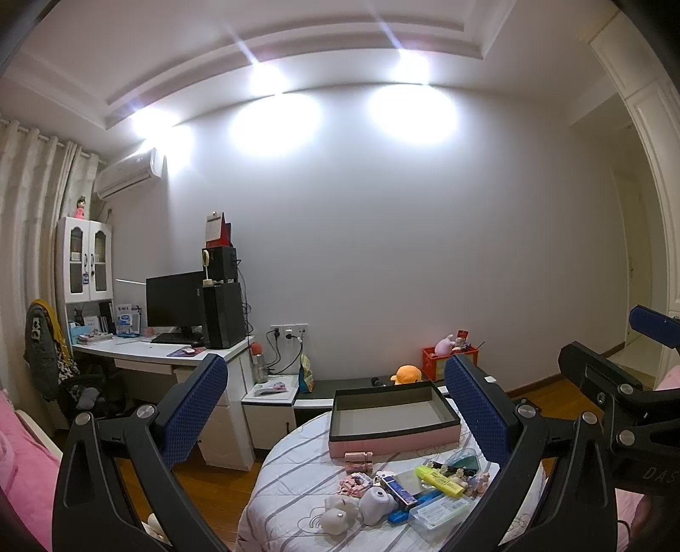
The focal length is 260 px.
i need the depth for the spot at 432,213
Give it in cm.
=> 159.8
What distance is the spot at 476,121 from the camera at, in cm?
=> 157.0
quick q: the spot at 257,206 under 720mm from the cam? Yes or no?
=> No.
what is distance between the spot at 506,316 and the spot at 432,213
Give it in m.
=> 0.917
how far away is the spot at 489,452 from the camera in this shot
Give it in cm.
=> 6.3
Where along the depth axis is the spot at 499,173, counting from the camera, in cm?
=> 157.0
